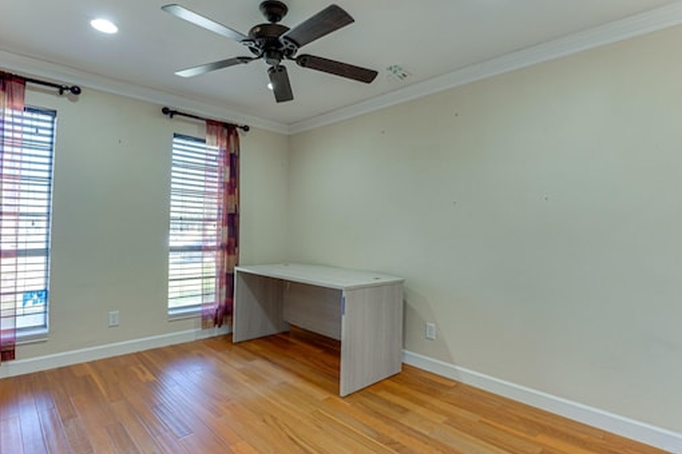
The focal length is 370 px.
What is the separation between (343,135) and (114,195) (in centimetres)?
231

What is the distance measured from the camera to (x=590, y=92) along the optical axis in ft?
7.94

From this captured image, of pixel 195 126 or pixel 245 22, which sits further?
pixel 195 126

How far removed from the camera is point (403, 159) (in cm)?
339

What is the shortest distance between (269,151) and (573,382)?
12.0 feet

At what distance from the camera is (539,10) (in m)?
2.18

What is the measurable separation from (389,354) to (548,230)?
4.93ft

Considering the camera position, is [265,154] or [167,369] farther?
[265,154]

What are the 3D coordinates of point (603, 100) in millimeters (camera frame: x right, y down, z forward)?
(1620, -782, 2375)

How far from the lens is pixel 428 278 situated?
10.4 feet

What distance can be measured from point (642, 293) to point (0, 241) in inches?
170

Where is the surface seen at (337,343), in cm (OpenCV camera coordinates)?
(-5, 122, 382)

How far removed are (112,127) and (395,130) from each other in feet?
8.43

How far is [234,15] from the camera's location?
7.21ft

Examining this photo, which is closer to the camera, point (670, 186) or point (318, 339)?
point (670, 186)

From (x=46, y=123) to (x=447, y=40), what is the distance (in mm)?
3185

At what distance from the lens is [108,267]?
3169 millimetres

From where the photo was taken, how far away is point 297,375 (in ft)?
9.69

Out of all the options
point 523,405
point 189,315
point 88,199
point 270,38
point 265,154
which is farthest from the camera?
point 265,154

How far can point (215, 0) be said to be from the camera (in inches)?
80.8

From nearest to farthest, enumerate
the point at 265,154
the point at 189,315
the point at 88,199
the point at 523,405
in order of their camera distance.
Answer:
the point at 523,405, the point at 88,199, the point at 189,315, the point at 265,154

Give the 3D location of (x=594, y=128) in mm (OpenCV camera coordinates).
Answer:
(1581, -615, 2398)

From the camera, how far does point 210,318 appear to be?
12.4ft
